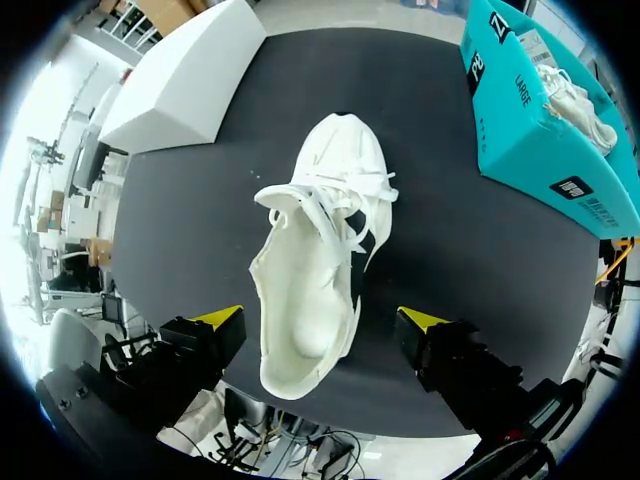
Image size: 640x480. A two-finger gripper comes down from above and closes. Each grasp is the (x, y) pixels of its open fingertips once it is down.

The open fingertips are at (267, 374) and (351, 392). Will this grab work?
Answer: No

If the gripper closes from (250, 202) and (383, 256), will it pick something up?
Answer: Yes

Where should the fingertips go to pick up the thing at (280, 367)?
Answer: [[247, 220], [381, 247]]

